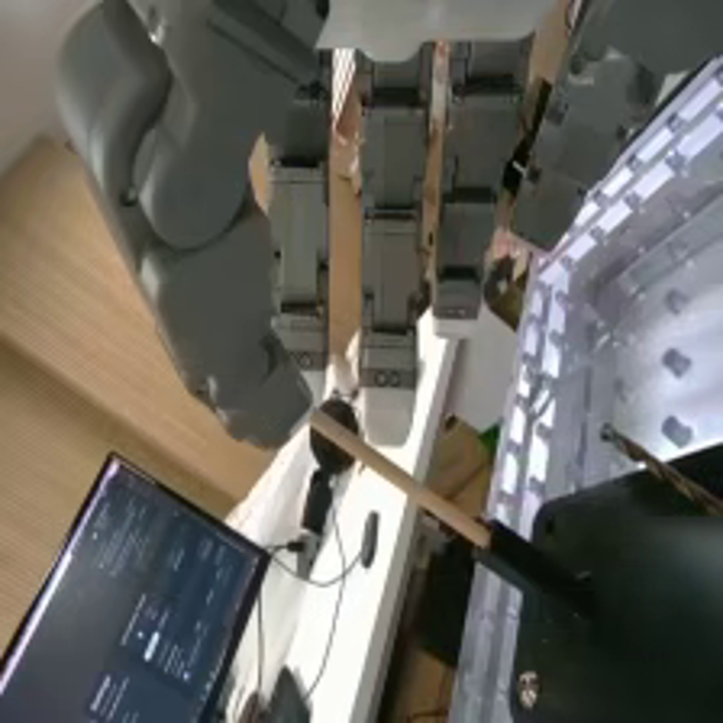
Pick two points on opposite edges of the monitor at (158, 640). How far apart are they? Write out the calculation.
Actual size ≈ 31.5 cm
Opposite edges: (47, 582), (224, 675)
Size in the image = √((224 - 47)² + (675 - 582)²) = 200 px
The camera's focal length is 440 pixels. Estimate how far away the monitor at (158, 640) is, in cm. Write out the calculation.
Distance from the camera = focal length × actual size / size in the image = 440 × 31.5 / 200 = 69.3 cm
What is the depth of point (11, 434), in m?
2.228
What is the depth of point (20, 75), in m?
2.174
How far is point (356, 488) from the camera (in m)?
0.773
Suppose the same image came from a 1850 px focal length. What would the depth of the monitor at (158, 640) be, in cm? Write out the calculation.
Distance from the camera = focal length × actual size / size in the image = 1850 × 31.5 / 200 = 291.4 cm
